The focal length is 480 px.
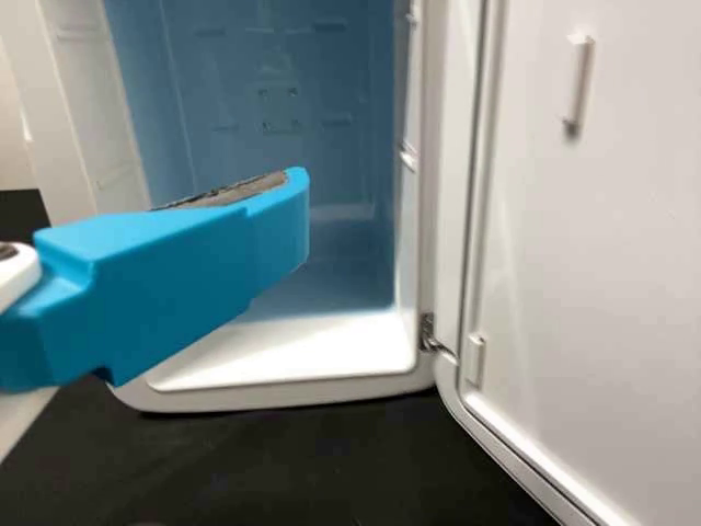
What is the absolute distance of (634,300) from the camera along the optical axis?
21.1 cm

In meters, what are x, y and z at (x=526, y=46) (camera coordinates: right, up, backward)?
(0.086, 0.103, -0.229)

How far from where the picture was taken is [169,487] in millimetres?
330

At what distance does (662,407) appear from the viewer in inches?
8.35

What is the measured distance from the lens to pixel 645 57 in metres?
0.183

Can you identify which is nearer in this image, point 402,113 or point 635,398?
point 635,398

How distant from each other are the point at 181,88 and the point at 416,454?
0.389 m

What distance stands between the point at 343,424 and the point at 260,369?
0.080 meters

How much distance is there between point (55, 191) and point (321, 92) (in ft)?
0.880

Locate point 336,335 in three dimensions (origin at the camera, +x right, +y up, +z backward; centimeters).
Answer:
(-0.8, -6.4, -42.3)

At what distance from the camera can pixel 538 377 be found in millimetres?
276

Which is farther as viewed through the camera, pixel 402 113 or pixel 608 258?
pixel 402 113

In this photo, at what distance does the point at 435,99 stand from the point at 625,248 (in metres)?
0.141

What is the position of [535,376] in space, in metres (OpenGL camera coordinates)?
(0.109, -0.065, -0.278)

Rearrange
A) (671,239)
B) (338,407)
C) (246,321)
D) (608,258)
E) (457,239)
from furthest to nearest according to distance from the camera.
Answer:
1. (246,321)
2. (338,407)
3. (457,239)
4. (608,258)
5. (671,239)

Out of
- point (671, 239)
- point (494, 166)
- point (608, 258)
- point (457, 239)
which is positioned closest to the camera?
point (671, 239)

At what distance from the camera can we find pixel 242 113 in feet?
1.588

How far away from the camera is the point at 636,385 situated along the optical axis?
0.221 meters

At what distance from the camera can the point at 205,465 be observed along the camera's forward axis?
34.5cm

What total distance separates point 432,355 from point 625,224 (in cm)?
19.4

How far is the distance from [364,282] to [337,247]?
0.072 meters

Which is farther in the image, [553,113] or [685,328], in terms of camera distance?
[553,113]

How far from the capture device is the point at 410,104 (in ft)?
1.033
